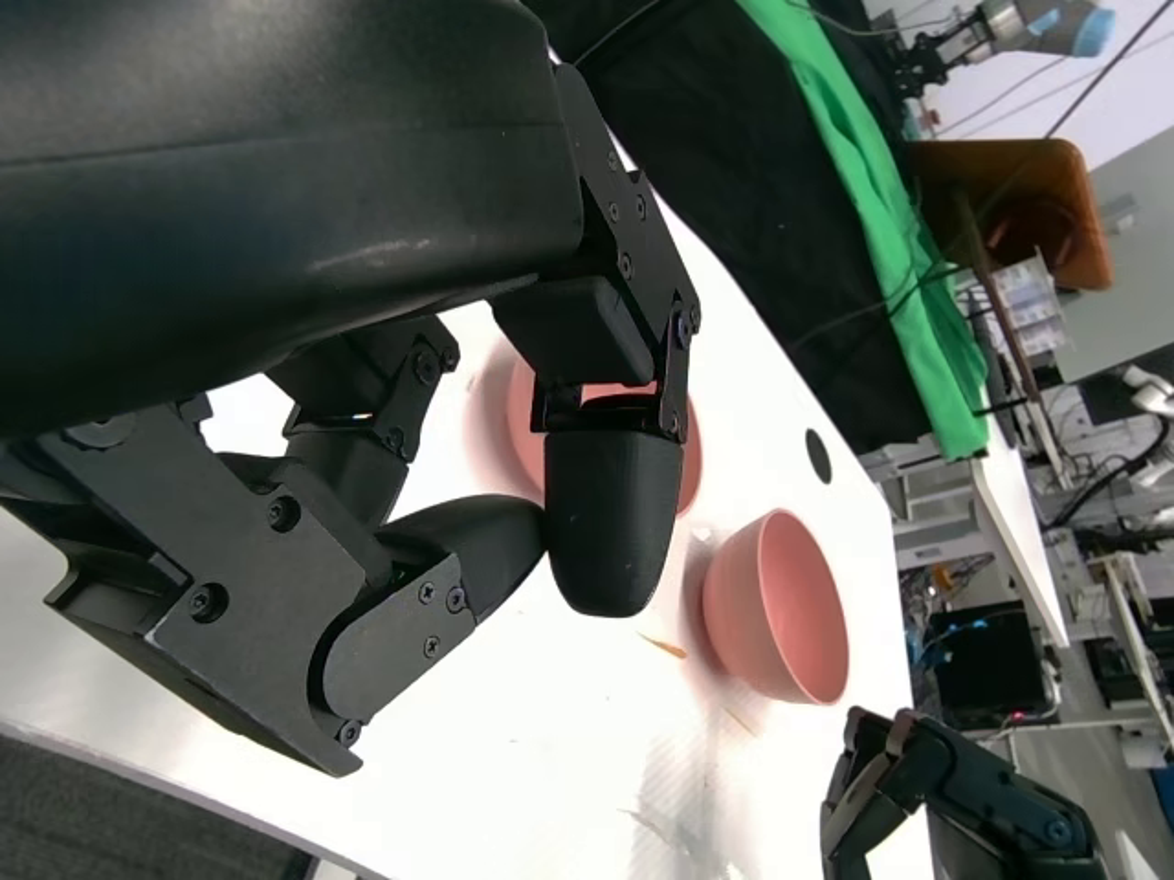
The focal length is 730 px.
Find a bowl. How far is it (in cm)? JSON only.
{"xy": [753, 615], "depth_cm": 39.7}
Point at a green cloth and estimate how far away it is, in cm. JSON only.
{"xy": [943, 356], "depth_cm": 98.4}
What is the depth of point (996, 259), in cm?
106.8
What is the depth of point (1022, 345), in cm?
100.2
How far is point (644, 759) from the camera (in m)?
0.357
